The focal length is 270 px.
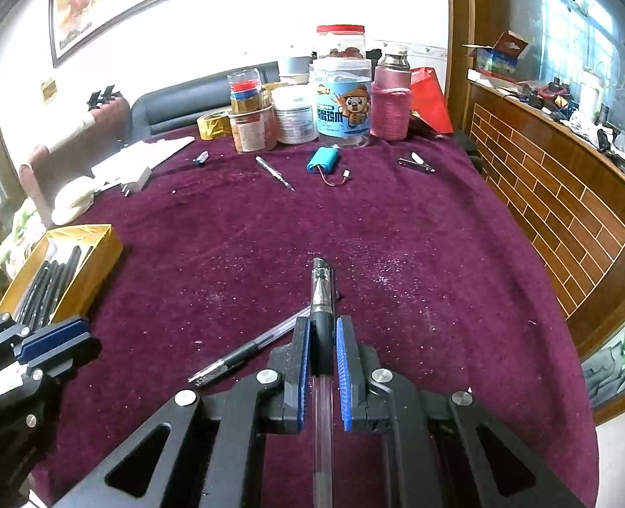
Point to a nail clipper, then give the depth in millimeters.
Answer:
(416, 163), 375 millimeters

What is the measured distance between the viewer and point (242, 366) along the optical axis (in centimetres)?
18.6

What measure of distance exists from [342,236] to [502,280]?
0.584ft

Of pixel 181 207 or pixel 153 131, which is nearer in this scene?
pixel 181 207

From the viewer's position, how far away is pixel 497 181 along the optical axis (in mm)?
865

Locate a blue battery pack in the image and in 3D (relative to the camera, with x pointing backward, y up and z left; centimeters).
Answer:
(324,161), at (-37.4, 13.6, -1.7)

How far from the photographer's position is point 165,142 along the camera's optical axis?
0.582 metres

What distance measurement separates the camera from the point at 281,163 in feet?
1.352

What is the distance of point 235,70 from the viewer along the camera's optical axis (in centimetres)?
125.4

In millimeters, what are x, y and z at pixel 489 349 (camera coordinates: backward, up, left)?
(-174, -79, -147)

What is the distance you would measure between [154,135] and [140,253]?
149.0 centimetres

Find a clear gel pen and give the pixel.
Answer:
[322,294]

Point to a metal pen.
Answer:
(274, 172)

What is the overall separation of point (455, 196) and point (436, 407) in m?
0.327

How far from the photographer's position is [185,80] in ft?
4.439

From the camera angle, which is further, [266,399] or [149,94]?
[149,94]

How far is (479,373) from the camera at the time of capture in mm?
161

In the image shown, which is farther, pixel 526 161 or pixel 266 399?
pixel 526 161

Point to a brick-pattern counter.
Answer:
(554,191)

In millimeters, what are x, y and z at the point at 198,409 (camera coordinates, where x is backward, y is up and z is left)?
(-62, -45, 33)

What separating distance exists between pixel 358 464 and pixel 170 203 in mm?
405

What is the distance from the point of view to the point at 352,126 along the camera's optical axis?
0.407 metres
